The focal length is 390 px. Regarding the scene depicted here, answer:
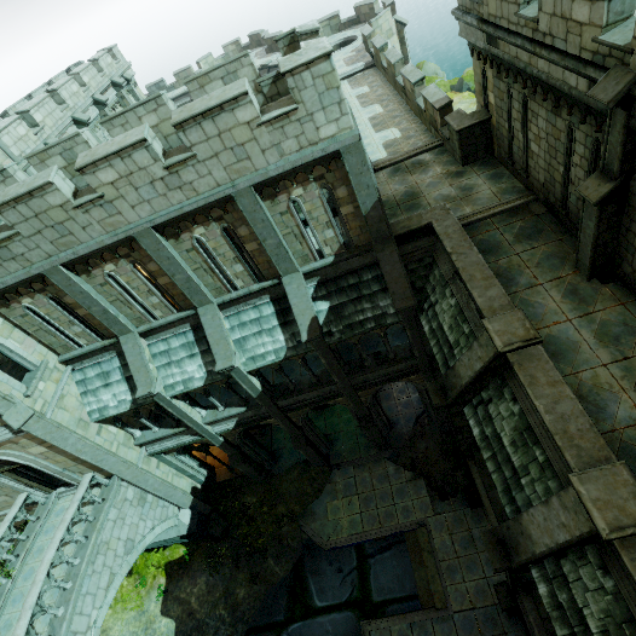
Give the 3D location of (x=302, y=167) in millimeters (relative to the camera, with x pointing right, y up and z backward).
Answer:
(-404, 4129, -10317)

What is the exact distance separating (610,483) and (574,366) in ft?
9.12

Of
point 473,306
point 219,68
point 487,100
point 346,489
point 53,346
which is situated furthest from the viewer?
point 346,489

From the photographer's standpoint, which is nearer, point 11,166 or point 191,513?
point 11,166

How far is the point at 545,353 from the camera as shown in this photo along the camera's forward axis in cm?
807

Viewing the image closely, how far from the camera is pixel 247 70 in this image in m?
11.3

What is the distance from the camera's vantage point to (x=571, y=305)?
9243 millimetres

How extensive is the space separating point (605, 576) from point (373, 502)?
12.6 m

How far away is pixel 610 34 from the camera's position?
6410 mm

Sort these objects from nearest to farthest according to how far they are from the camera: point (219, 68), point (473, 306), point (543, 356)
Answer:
point (543, 356) < point (473, 306) < point (219, 68)

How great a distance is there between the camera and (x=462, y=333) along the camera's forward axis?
10.6 meters

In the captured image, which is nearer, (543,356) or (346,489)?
(543,356)

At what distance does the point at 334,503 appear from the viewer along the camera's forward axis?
18841 millimetres

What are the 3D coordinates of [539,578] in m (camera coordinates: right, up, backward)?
(4.28, -4.98, -7.70)

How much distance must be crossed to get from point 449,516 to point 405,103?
20229 mm

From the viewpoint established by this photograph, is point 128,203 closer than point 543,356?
No

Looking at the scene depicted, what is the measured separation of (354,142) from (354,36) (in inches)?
1140

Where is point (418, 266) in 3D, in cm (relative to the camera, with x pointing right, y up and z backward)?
(336, 173, -1265)

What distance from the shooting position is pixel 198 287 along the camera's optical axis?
1280cm

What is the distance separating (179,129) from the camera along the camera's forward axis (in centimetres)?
919

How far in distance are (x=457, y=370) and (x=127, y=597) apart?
64.3 ft

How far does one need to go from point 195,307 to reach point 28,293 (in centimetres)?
513

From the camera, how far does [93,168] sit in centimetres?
968
